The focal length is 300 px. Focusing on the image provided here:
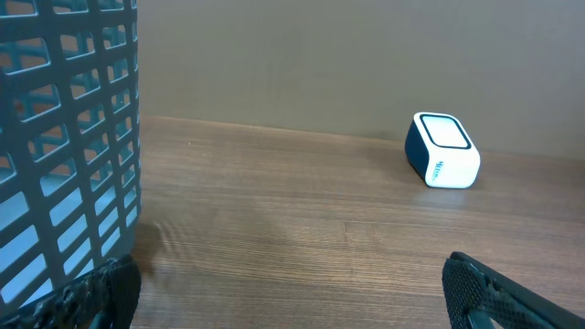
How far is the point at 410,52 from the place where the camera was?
0.545 m

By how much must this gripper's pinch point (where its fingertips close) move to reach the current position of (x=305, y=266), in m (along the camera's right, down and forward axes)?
(0.014, 0.074, 0.221)

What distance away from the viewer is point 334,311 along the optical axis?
273 millimetres

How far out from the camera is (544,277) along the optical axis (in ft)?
1.108

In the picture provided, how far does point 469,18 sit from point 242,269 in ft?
1.815

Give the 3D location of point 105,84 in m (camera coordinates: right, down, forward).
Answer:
(-0.126, -0.054, 0.198)

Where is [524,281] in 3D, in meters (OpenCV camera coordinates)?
(0.259, 0.131, 0.329)

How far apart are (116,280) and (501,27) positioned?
2.184ft

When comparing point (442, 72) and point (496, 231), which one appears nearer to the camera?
point (496, 231)

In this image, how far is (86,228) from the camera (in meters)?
0.210

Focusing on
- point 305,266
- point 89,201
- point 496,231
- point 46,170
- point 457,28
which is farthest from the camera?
point 457,28

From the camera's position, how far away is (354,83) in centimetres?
57.6

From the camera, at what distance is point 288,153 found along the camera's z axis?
531 millimetres

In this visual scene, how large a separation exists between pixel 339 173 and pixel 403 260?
0.189 m

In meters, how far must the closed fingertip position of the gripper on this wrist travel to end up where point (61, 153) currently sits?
0.158

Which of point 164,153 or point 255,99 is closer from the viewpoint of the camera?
point 164,153

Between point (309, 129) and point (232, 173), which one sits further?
point (309, 129)

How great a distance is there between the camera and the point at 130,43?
0.219 meters

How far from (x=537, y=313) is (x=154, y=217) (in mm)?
367

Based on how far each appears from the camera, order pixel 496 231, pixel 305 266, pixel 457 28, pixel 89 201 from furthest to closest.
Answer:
pixel 457 28 > pixel 496 231 > pixel 305 266 > pixel 89 201

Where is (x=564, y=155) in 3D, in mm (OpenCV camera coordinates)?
(602, -21, 652)

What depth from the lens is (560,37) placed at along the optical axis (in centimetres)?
52.7

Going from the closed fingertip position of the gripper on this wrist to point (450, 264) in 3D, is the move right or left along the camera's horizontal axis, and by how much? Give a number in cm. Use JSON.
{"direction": "right", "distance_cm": 4.9}

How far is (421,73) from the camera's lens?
0.564 meters

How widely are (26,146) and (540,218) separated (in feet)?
1.936

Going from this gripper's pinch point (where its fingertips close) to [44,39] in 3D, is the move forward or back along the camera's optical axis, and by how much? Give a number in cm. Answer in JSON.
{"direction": "forward", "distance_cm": 4.8}

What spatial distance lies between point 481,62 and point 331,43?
0.286 meters
